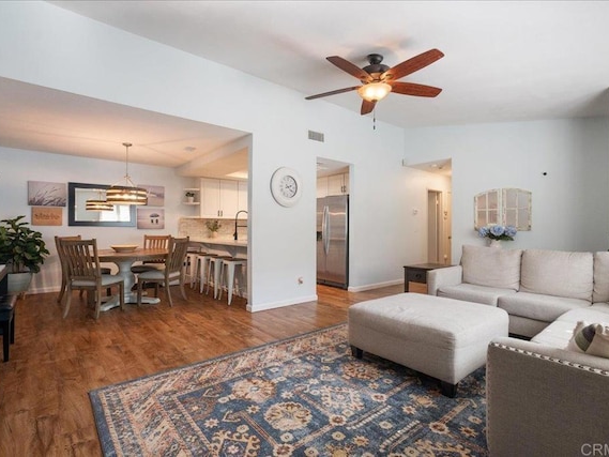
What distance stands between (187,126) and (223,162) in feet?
4.48

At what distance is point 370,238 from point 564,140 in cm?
307

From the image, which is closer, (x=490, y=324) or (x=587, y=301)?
(x=490, y=324)

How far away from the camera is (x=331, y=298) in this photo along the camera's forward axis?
490 cm

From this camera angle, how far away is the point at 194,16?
8.95 feet

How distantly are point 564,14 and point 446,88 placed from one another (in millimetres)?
1477

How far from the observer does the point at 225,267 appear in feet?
16.4

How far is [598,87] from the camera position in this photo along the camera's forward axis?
3725 millimetres

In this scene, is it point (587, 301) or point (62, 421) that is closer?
point (62, 421)

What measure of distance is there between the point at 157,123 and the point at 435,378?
3.67 metres

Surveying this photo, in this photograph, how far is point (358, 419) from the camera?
179 cm

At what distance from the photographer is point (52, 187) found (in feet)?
16.7

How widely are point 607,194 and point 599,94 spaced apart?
1.33 meters

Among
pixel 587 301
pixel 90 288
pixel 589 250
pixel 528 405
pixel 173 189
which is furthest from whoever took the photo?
pixel 173 189

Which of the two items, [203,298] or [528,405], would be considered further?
[203,298]

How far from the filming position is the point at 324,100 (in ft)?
15.7

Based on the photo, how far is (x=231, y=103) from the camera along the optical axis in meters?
3.79

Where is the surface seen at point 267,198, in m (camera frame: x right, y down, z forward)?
(-0.50, -0.39, 4.18)

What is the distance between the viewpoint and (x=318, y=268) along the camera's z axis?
6180mm

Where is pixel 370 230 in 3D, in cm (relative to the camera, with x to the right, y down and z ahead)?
(115, 4, 562)

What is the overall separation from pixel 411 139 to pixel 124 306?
17.9ft

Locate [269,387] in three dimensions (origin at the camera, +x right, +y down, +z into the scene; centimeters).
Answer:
(-24, 106, 211)

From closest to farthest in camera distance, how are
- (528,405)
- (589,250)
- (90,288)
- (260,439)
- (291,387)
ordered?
(528,405), (260,439), (291,387), (90,288), (589,250)
